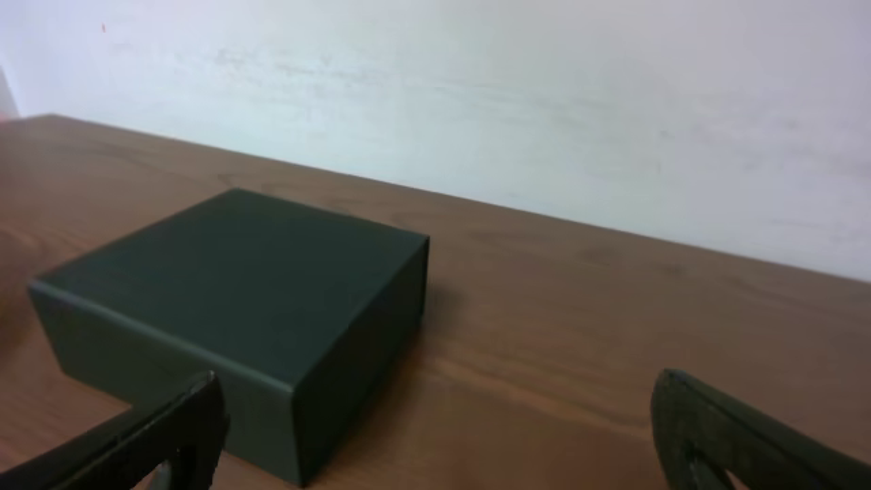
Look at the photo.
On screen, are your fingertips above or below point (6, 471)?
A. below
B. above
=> B
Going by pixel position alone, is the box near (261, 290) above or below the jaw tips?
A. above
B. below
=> A
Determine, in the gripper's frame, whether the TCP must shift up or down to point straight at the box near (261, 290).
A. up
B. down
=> B
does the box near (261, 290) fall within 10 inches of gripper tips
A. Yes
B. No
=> A
